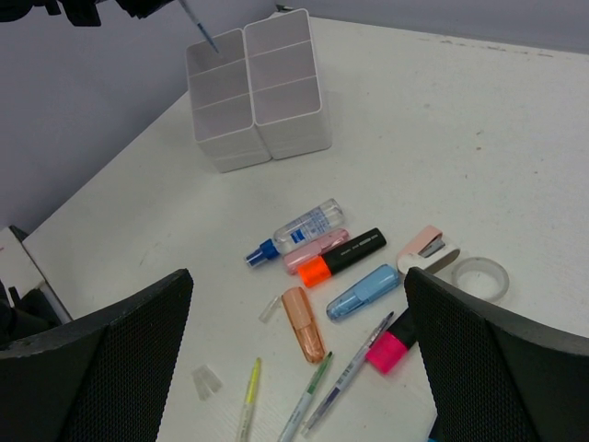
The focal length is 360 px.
Q1. Would the claim 'the blue pen at (x=383, y=280) sits to the left of the green pen at (x=291, y=424) from the camera's view' be a mistake?
A1. yes

Q2. To get closer to the yellow pen at (x=252, y=387), which way should the gripper slide sideways in the camera's view, right or left?
A2. left

Q3. If the blue pen at (x=383, y=280) were pushed a little toward the left edge of the frame, would it get farther from the centre?
A3. no

Q4. If a waterline drawn on the image rose steadily from its bottom edge, which of the blue pen at (x=383, y=280) or the yellow pen at (x=252, y=387) would it reach first?
A4. the yellow pen

